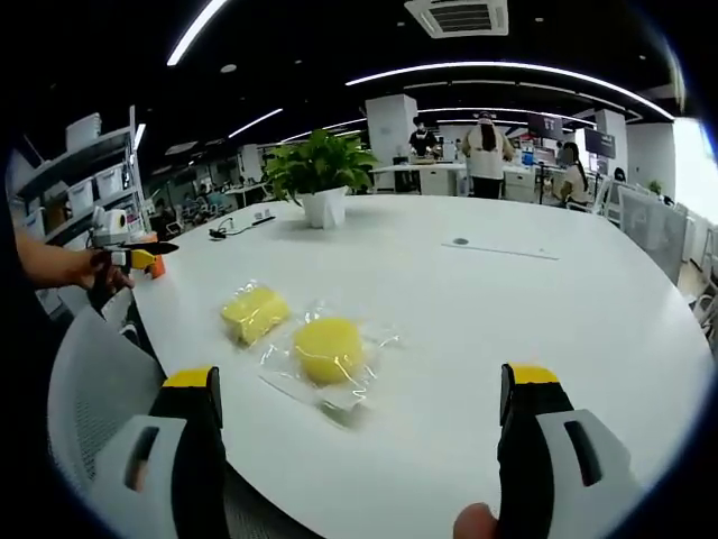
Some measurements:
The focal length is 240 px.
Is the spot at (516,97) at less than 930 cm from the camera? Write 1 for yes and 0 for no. 1
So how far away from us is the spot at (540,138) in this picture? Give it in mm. 2083 mm
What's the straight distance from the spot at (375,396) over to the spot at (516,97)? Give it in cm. 681.8 cm
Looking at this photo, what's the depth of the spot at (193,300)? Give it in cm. 45.1 cm
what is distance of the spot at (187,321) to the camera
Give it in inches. 14.7 in
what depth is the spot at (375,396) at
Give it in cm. 22.1 cm
